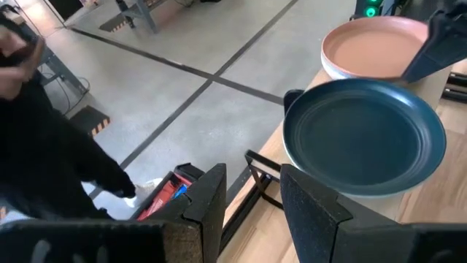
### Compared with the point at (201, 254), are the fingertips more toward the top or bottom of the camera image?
top

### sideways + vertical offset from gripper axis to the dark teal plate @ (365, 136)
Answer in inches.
6.9in to the right and 2.5in down

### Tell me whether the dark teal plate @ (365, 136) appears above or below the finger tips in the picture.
above

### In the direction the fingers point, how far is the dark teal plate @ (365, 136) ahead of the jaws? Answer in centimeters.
21.7cm

